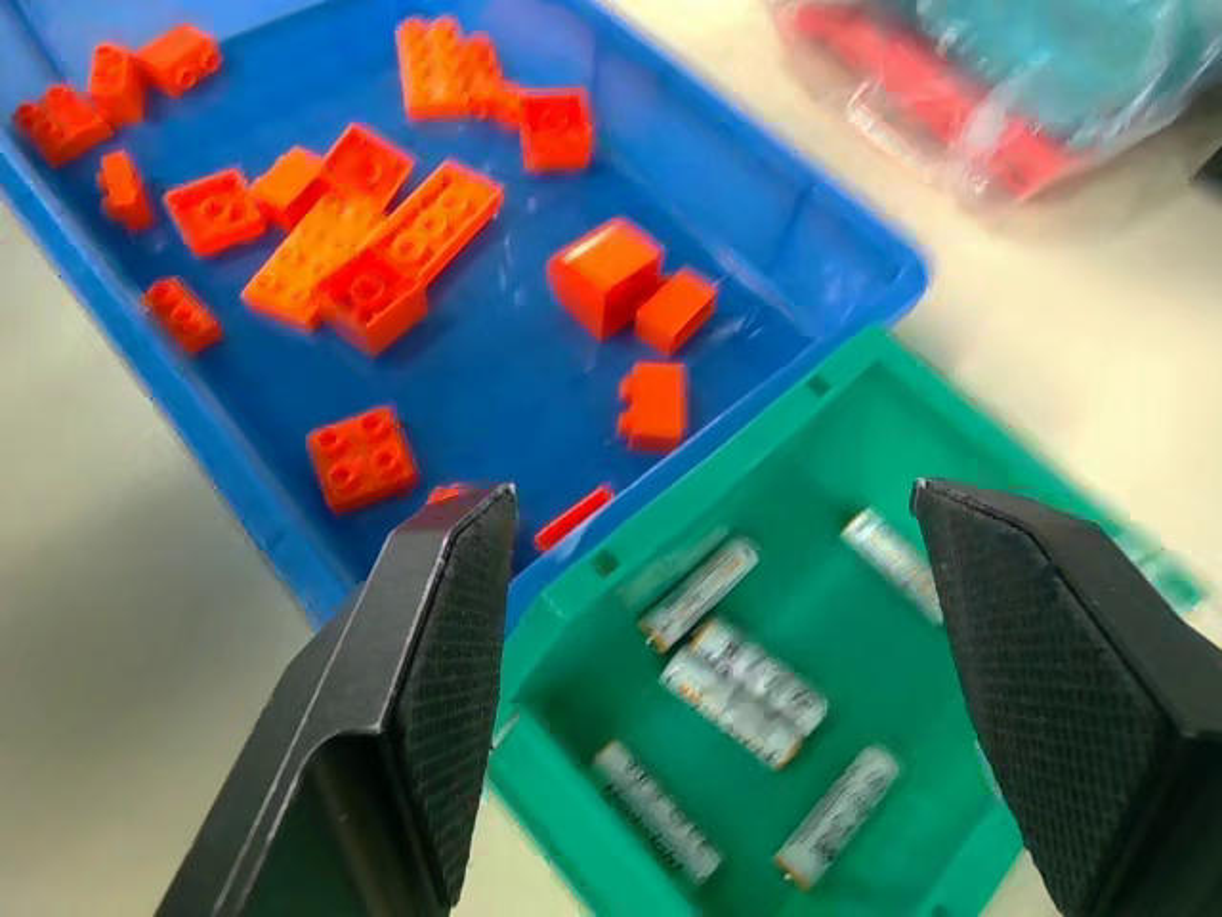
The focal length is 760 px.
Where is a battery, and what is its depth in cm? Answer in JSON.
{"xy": [638, 793], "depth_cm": 21.6}
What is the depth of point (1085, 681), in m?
0.066
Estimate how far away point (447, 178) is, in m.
0.318
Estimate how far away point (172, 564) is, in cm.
25.0
